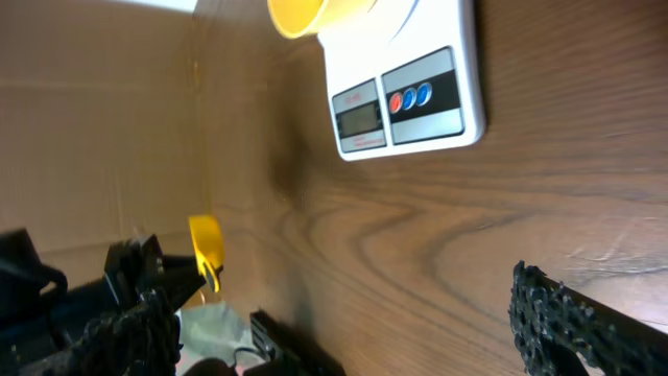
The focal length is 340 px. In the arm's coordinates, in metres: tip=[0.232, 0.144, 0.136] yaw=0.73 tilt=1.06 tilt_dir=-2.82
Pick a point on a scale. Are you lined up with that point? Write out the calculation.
Scale: at (407, 99)
Spot straight below the gripper: (580, 243)
Offset right in the picture ≈ -0.102 m
Offset up in the picture ≈ 0.085 m
Picture right, in the arm's axes = (cos(yaw), sin(yaw)) = (cos(0.73), sin(0.73)) = (0.745, 0.667)
Picture up, in the arm's axes = (-sin(yaw), cos(yaw)) = (-0.667, 0.745)
Move = offset right · picture right + offset up · picture up = -0.102 · (0.745, 0.667) + 0.085 · (-0.667, 0.745) = (-0.133, -0.005) m
New position = tip + move = (0.232, 0.144) + (-0.133, -0.005) = (0.099, 0.139) m
Distance to move = √((-0.133)² + (-0.005)²) = 0.133 m
Lined up (within 0.02 m)? 0.133 ≥ 0.02, so no
